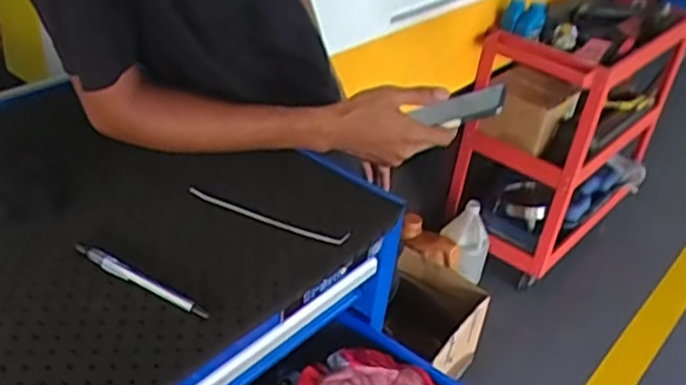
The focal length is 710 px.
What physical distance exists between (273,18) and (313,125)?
0.436 feet

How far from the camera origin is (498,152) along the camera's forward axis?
2.12 m

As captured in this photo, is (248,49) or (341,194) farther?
(248,49)

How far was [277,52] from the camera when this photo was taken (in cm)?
84.9

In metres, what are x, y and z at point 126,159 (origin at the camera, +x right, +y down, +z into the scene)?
(-0.239, -0.037, 0.779)

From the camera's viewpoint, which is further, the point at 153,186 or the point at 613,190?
the point at 613,190

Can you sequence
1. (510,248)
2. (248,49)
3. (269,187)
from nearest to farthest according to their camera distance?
1. (269,187)
2. (248,49)
3. (510,248)

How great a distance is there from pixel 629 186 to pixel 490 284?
3.066ft

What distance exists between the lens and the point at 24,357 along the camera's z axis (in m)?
0.54

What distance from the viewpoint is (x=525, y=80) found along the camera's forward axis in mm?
2043

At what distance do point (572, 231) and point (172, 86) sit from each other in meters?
1.94

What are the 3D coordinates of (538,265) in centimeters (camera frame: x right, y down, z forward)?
(59.2, 22.2, 214.2)

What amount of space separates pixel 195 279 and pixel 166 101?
0.816ft

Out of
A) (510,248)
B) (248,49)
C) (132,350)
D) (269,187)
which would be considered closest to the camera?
(132,350)

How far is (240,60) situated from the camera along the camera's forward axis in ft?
2.83

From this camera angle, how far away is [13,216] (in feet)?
2.22

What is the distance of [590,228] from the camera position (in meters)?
2.59

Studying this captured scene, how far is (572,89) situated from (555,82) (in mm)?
172

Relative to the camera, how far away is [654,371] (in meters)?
2.34

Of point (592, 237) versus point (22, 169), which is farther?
point (592, 237)

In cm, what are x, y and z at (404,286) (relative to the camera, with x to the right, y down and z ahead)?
(16.3, 25.0, 187.4)

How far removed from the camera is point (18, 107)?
0.75 meters

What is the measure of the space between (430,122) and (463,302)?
3.620 ft
